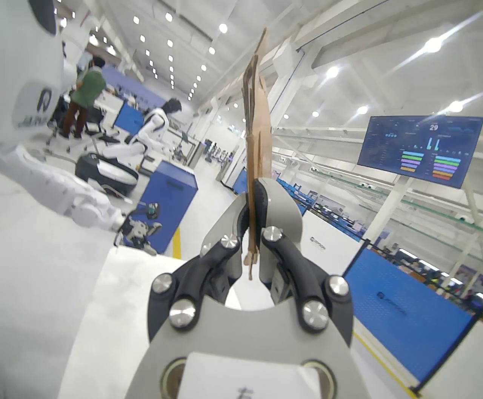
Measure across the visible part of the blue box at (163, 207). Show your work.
Actual span ≈ 40.1 cm
Edge pixels: (142, 195), (182, 217)
Span in pixels = √((182 − 142)² + (217 − 195)²) = 46 px
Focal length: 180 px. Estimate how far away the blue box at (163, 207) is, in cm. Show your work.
Depth = focal length × actual span ÷ span in pixels = 180 × 40.1 ÷ 46 = 156.9 cm
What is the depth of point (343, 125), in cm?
549.9
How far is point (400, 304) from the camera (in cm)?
227.1
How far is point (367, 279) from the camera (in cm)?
271.4
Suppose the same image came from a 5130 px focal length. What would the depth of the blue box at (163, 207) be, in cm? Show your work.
Depth = focal length × actual span ÷ span in pixels = 5130 × 40.1 ÷ 46 = 4472.0 cm
